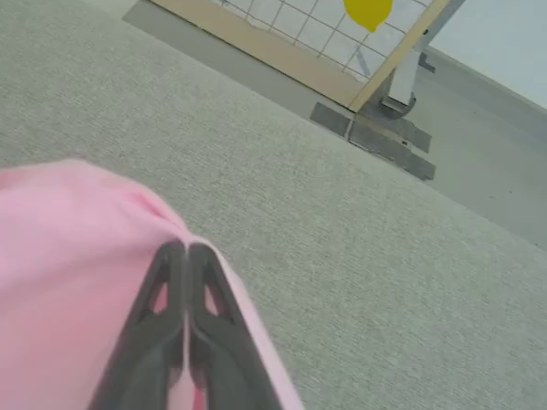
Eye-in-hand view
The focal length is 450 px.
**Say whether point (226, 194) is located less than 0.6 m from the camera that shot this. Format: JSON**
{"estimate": true}

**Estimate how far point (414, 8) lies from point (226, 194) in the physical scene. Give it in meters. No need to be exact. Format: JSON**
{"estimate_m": 0.53}

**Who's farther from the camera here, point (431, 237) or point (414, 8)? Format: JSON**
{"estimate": "point (414, 8)"}

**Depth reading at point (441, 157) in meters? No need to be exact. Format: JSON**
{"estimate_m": 0.85}

